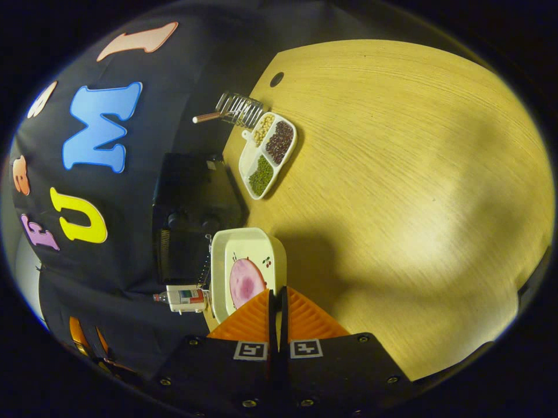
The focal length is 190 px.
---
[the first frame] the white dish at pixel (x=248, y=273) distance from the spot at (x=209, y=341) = 12.4 cm.
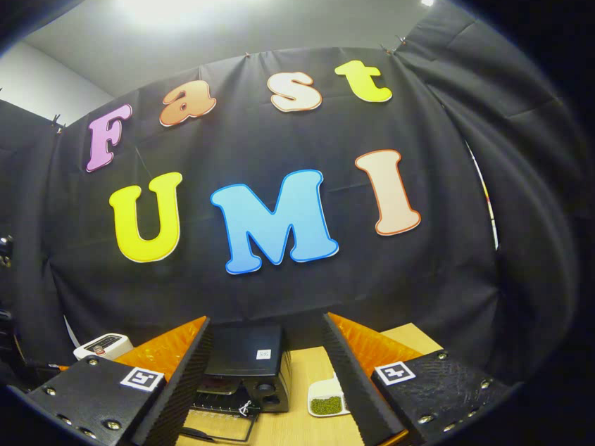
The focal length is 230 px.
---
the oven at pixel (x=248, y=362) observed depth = 36.9 cm.
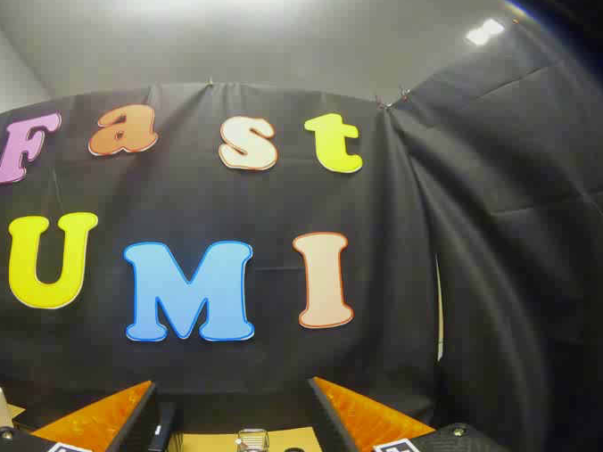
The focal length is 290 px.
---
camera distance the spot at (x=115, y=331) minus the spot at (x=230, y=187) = -21.5 cm.
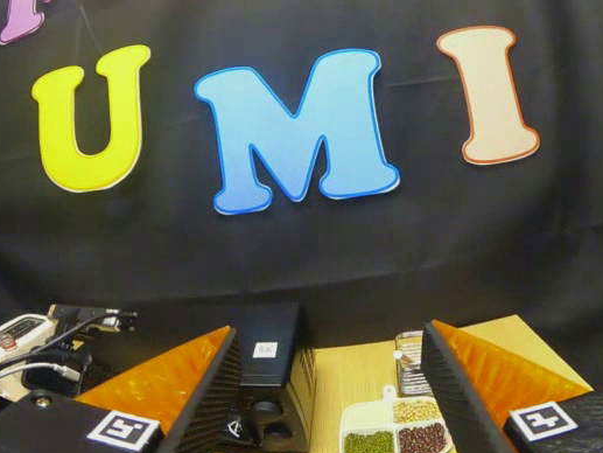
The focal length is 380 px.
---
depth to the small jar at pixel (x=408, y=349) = 59.3 cm.
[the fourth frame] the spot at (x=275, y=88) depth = 60.8 cm.
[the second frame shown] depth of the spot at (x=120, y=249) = 59.8 cm.
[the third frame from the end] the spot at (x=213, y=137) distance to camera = 64.5 cm.
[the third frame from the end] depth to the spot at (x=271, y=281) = 63.8 cm.
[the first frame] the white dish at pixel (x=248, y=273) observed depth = 18.3 cm.
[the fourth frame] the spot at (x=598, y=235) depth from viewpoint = 60.3 cm.
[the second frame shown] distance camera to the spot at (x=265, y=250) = 63.4 cm.
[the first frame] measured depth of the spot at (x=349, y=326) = 15.8 cm.
